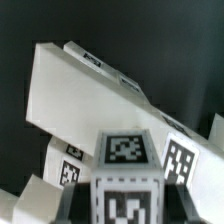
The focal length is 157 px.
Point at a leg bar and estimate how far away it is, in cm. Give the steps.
Pixel: (126, 170)
Edges: (91, 177), (163, 177)
Span in pixels = 163 - 91 = 72 px
Actual span ≈ 3.1 cm
Distance = focal length × actual span / span in pixels = 157 × 3.1 / 72 = 6.8 cm
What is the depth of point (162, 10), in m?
0.20
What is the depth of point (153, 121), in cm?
11.5
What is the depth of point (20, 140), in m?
0.21
